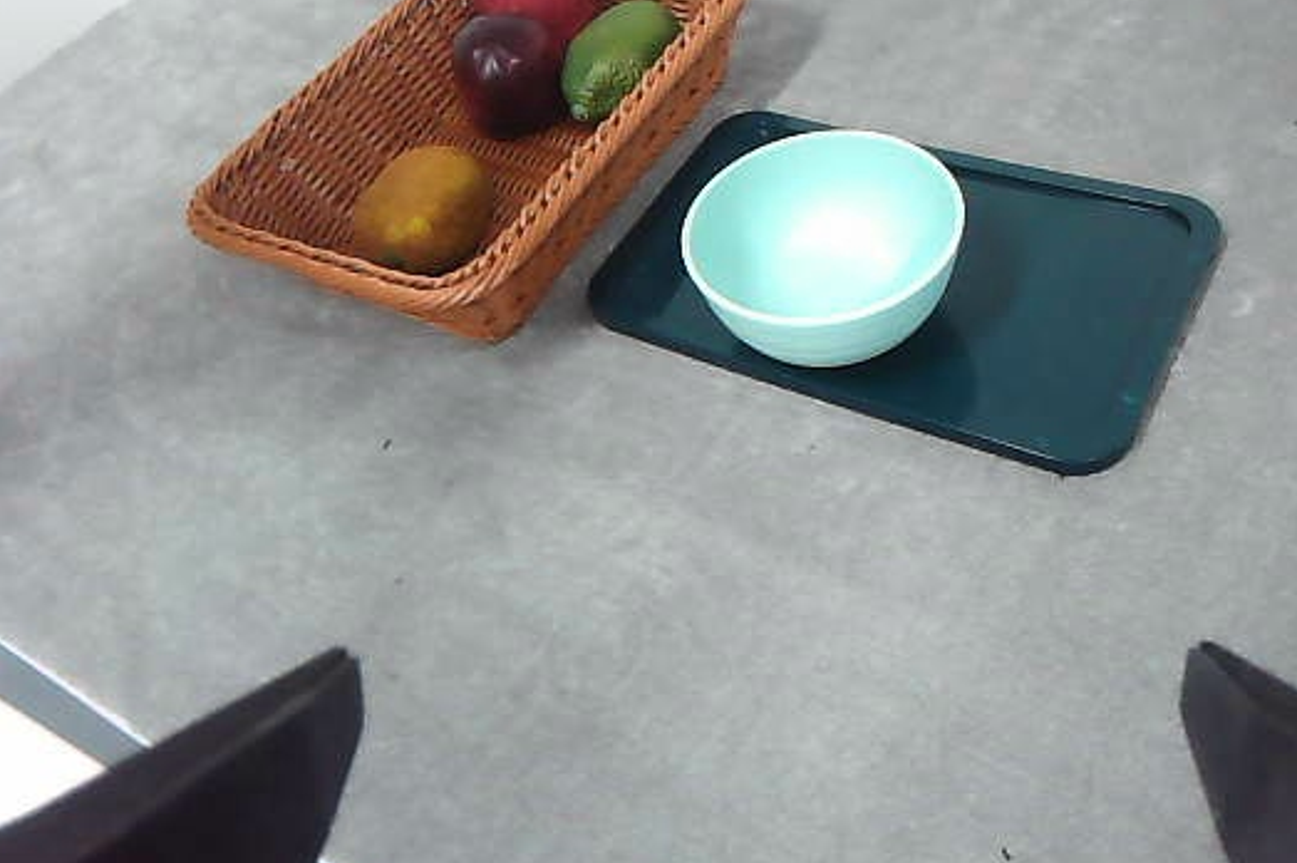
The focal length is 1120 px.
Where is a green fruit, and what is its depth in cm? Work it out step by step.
Position in the image: (628, 38)
Opposite edges: (566, 100), (661, 5)
Span in pixels = sqrt((661 - 566)**2 + (100 - 5)**2) = 134 px
True span ~ 7.3 cm
Distance from the camera = focal length * true span / span in pixels = 1120 * 7.3 / 134 = 61.0 cm
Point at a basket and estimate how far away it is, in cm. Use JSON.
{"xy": [274, 204], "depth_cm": 57.6}
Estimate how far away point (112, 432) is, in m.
0.544
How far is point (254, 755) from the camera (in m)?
0.101
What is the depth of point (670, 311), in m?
0.534
